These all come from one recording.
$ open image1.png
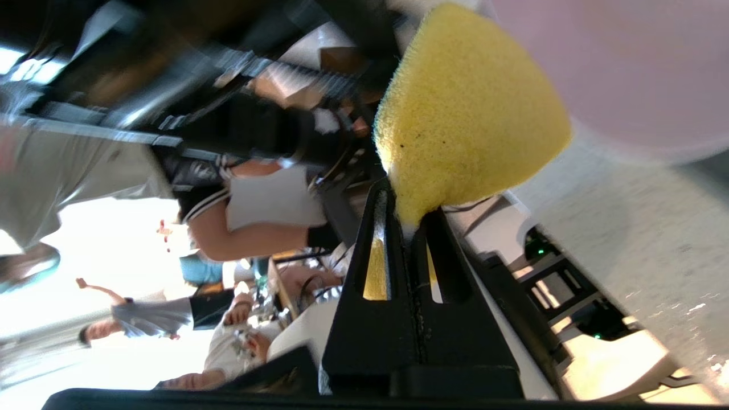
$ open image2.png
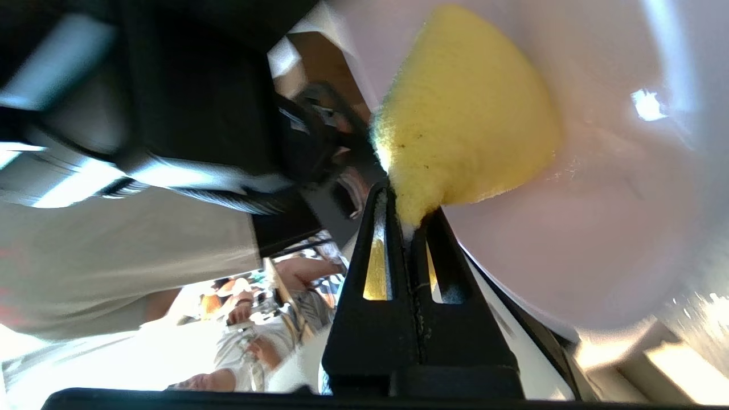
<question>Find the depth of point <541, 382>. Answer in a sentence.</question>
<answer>It's about 348 mm away.</answer>
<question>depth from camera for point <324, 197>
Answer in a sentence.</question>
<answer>It's 544 mm away.</answer>
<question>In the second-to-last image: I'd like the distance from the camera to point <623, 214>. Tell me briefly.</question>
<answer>Roughly 256 mm from the viewpoint.</answer>
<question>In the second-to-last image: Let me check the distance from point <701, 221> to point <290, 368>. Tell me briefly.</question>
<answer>269 mm</answer>
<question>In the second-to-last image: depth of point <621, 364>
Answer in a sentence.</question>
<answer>That's 914 mm.</answer>
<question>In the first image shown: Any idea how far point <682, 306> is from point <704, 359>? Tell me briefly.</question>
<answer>roughly 35 mm</answer>
